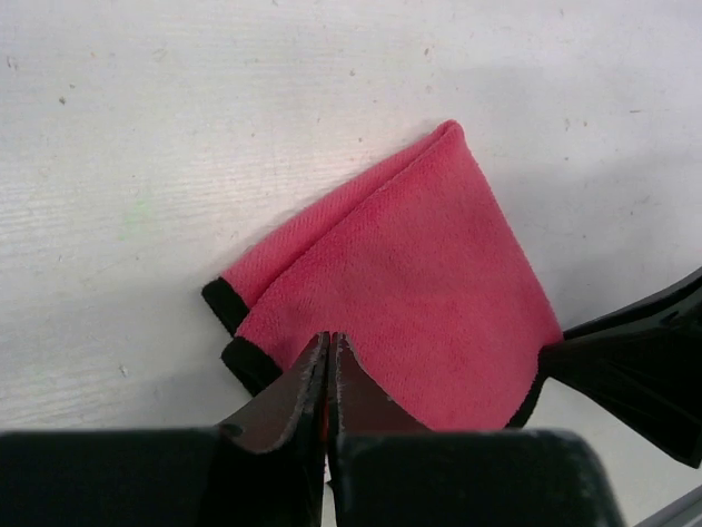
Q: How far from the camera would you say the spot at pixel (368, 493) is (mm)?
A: 30 millimetres, roughly.
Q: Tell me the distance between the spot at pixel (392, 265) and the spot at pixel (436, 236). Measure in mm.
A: 28 millimetres or so.
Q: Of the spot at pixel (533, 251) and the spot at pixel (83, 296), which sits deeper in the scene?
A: the spot at pixel (533, 251)
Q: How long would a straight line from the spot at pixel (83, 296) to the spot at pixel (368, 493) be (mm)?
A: My estimate is 166 millimetres.
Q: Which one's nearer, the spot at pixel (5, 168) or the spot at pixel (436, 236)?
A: The spot at pixel (5, 168) is closest.
